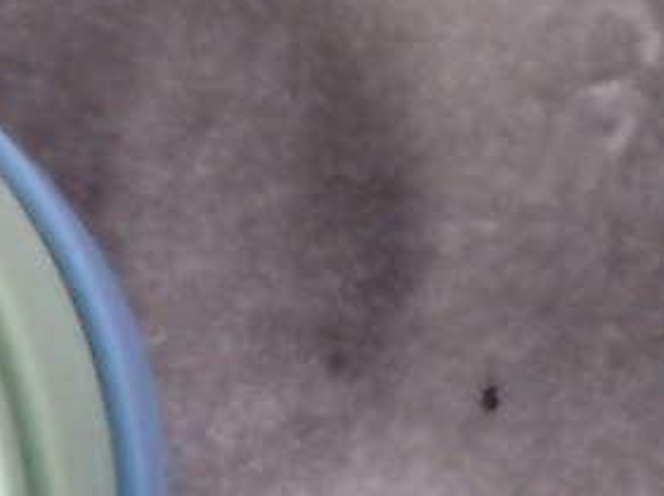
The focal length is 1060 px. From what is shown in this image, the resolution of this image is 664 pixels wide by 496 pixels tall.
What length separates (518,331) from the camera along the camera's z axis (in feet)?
0.538

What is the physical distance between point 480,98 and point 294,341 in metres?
0.047

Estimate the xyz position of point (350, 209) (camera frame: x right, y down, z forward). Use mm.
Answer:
(3, -6, 170)

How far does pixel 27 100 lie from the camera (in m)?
0.182

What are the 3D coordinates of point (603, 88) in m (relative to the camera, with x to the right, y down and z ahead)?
(0.039, -0.023, 0.163)

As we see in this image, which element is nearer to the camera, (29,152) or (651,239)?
(651,239)

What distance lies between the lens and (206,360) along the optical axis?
17.4 cm

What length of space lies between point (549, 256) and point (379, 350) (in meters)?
0.029

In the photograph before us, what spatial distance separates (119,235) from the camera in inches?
7.00

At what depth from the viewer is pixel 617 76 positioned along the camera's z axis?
0.163m

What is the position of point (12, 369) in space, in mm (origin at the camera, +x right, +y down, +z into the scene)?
(-29, 11, 94)

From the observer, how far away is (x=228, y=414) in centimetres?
17.3

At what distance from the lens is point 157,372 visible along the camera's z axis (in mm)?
176

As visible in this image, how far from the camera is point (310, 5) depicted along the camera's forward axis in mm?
172

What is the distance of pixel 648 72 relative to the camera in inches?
6.39

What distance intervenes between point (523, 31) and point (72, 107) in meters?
0.074

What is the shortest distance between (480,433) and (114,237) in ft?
0.222

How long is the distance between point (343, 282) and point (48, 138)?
5.7 cm

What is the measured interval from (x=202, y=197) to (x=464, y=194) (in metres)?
0.042
